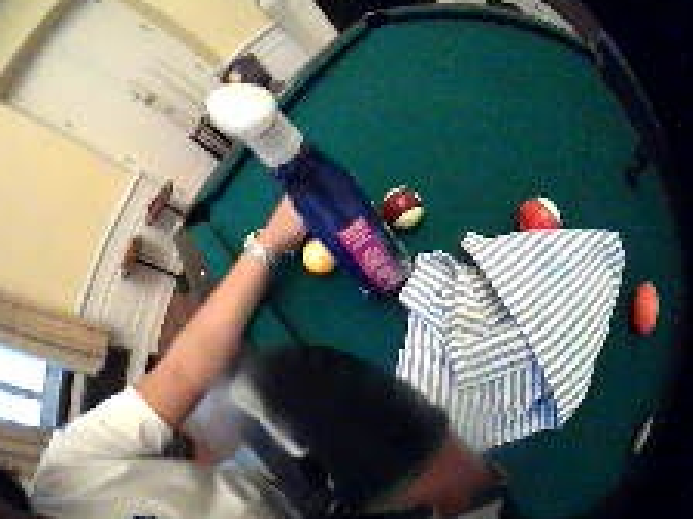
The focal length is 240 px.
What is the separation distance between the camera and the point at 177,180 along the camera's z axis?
210.6cm

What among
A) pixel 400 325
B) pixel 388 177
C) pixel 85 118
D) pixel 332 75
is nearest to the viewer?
pixel 400 325

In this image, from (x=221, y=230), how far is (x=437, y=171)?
0.565 meters

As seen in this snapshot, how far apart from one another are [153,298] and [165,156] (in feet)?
5.065

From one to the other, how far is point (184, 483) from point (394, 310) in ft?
1.477

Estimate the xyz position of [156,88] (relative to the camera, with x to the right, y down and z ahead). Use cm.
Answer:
(-171.3, -182.3, 157.6)

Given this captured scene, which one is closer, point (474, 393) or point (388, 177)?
point (474, 393)

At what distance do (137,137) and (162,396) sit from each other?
2656 millimetres

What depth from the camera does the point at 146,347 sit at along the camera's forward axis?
69.42 inches

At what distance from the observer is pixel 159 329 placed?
190.2 cm

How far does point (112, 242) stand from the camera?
152.9 centimetres

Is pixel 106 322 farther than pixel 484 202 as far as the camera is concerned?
Yes

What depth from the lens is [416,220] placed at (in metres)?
0.335

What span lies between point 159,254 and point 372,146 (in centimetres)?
243.4

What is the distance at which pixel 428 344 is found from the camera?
0.267m

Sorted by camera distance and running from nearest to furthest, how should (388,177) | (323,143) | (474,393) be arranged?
1. (474,393)
2. (388,177)
3. (323,143)

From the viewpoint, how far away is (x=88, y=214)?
1.307 metres

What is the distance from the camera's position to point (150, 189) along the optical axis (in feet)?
6.043

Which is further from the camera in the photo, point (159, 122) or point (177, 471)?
point (159, 122)

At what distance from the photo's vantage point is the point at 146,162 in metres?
1.790

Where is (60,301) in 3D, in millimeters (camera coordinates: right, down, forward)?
(-2398, 300, 1056)

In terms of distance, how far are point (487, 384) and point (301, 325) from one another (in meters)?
0.273

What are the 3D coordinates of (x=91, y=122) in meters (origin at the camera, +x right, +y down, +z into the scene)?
(-2.231, -1.446, 1.217)
